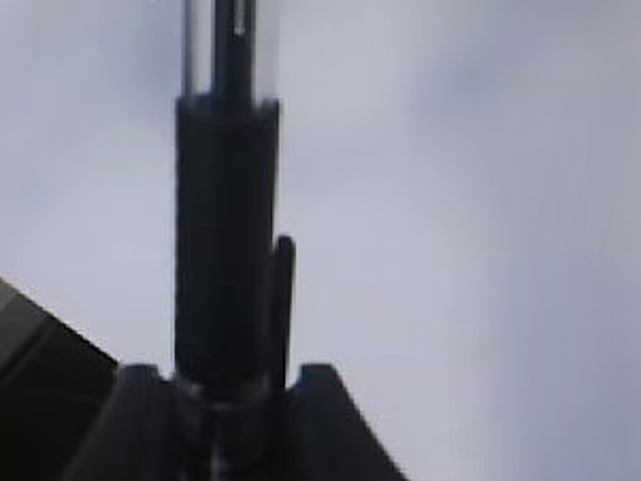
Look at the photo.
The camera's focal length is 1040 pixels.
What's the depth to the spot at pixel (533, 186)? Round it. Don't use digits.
Thirteen inches
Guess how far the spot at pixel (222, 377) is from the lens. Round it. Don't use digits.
Four inches
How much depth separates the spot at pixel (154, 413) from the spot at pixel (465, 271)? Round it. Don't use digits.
Ten inches
